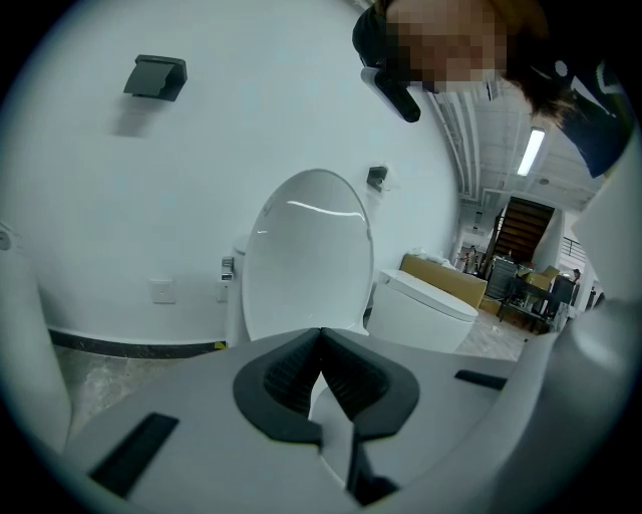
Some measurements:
What's the distance to the spot at pixel (271, 279) from the camera position? Answer: It's 0.303 meters away.
How far off is the spot at pixel (409, 270) from whoever took this picture? Answer: It's 1.386 meters away.
how far away is the raised lid at pixel (307, 260) from the camera in this shot Answer: Somewhere near 0.349 meters.
Estimate depth: the spot at pixel (305, 131). Answer: Looks like 0.569 meters.
Estimate the depth separation of the spot at pixel (409, 214) relative to the spot at pixel (259, 233). Answer: 1.039 meters more distance.
Depth check: which is nearer the camera, the spot at pixel (383, 246) or the spot at pixel (426, 340)? Answer: The spot at pixel (426, 340).
